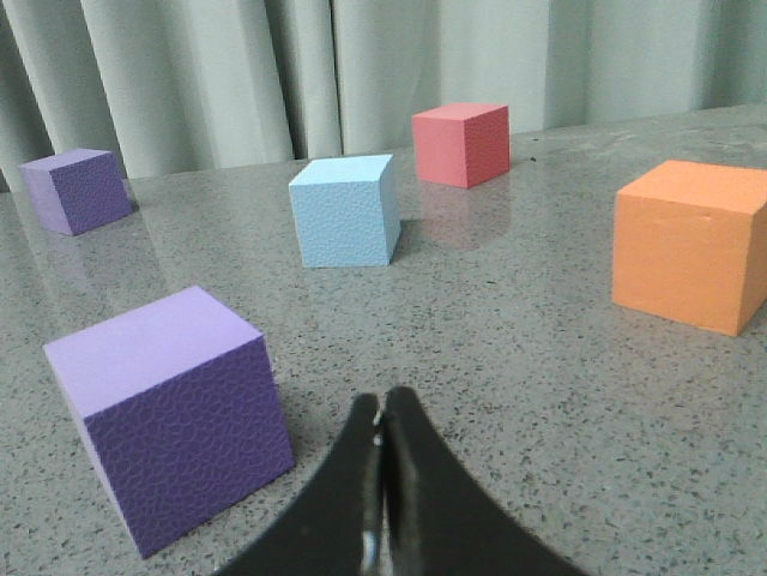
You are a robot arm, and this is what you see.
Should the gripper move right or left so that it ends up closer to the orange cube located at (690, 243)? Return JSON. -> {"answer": "right"}
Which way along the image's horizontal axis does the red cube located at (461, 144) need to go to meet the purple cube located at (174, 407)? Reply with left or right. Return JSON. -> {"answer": "left"}
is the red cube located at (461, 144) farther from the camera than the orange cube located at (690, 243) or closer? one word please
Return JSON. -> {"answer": "farther"}
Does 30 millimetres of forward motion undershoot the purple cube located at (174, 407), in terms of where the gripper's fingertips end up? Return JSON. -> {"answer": true}
